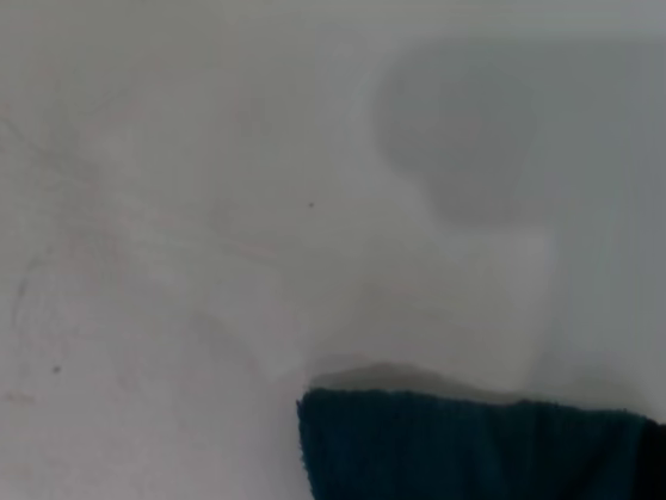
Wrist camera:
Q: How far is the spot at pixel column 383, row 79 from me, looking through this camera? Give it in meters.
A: 0.243 meters
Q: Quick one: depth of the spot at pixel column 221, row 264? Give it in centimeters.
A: 22.5 centimeters
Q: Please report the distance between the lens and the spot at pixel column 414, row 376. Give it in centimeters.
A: 23.5 centimeters
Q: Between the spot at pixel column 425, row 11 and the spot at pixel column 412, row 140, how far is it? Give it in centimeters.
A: 4.8 centimeters
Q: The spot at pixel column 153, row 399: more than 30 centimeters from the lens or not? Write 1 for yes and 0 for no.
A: 0
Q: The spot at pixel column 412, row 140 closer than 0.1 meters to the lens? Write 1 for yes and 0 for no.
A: 0
